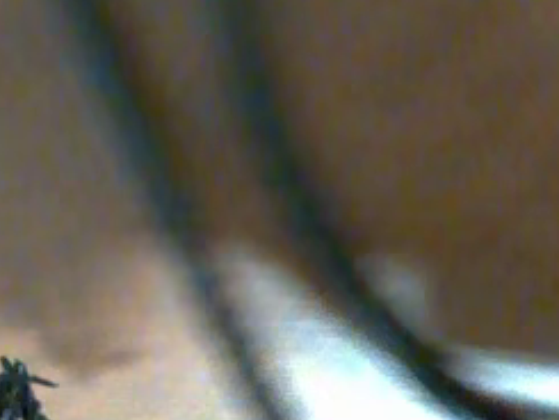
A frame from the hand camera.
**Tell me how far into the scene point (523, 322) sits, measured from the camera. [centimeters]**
10.1 cm

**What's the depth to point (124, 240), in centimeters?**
11.2 cm

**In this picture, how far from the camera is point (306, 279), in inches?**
4.2 in

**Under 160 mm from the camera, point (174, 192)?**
Yes

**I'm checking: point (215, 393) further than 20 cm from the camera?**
No

